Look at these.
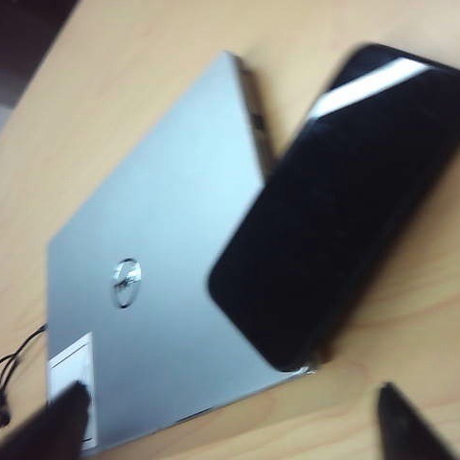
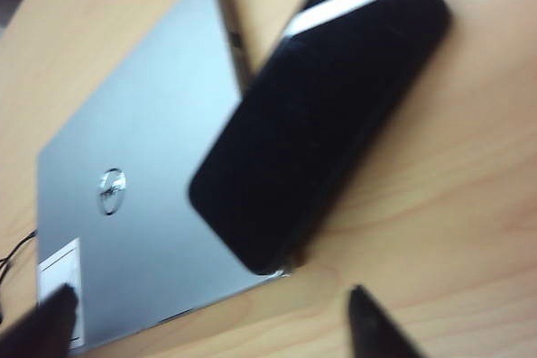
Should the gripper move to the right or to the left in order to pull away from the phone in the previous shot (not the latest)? left
